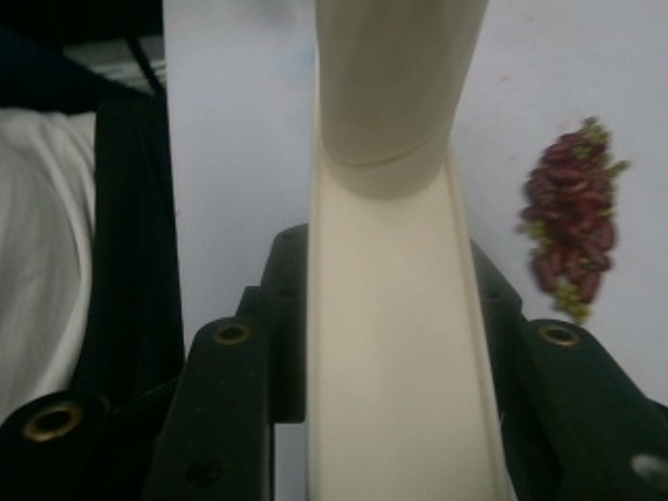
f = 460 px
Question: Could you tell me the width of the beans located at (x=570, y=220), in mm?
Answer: My estimate is 40 millimetres.

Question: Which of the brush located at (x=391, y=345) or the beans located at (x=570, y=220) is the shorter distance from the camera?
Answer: The brush is closest.

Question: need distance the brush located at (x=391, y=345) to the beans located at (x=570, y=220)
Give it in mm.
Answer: Just about 156 millimetres.

